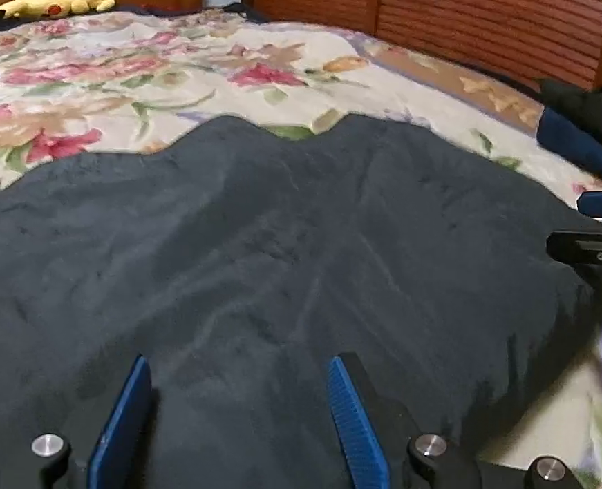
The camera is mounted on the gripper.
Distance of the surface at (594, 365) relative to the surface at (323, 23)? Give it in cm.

about 133.2 cm

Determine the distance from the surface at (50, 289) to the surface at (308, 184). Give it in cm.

about 16.3 cm

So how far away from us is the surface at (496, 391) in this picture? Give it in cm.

about 14.1 cm

